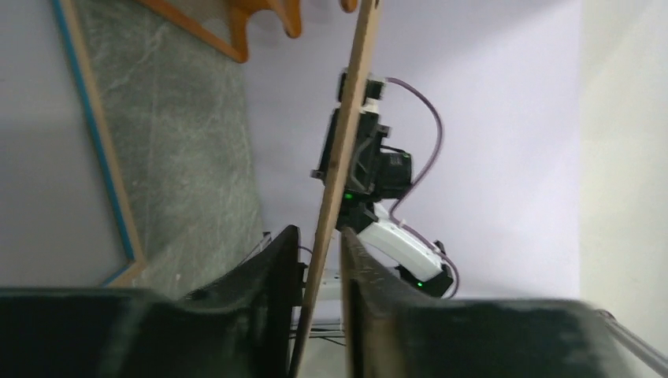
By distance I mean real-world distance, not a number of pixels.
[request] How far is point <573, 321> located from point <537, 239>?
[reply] approximately 106.5 centimeters
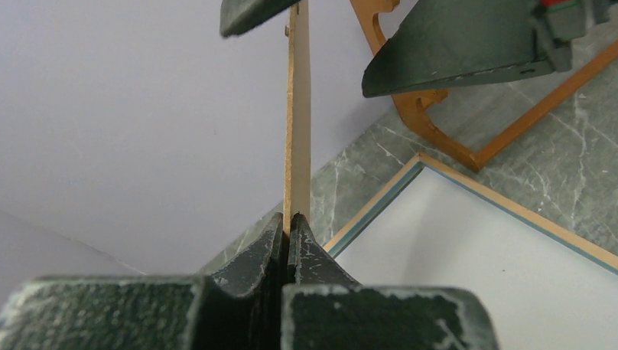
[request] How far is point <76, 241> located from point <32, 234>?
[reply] approximately 7.5 centimeters
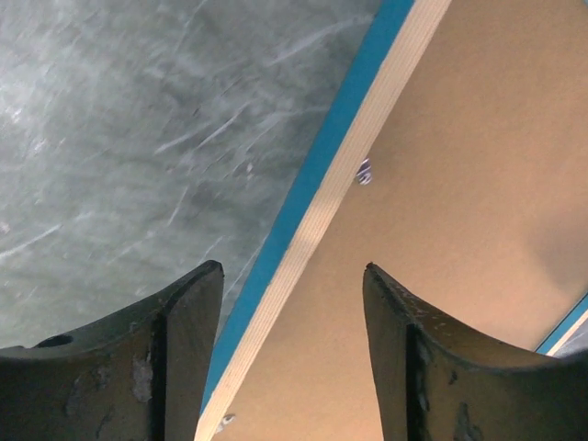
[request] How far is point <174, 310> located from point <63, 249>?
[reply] approximately 9.7 centimeters
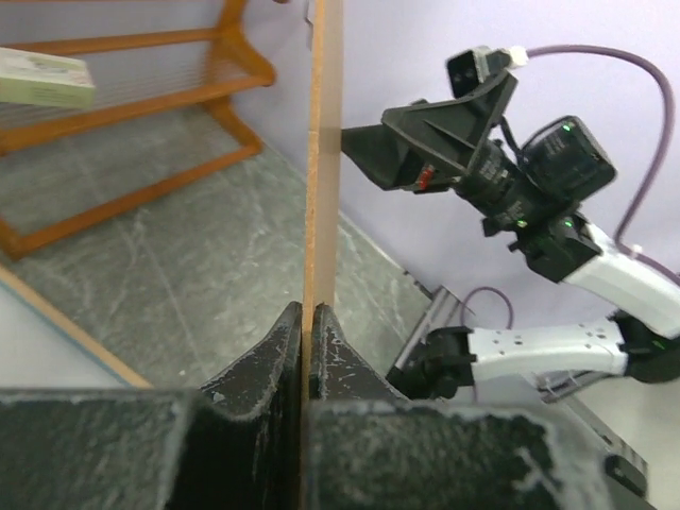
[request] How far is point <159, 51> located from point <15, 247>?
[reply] approximately 40.5 centimeters
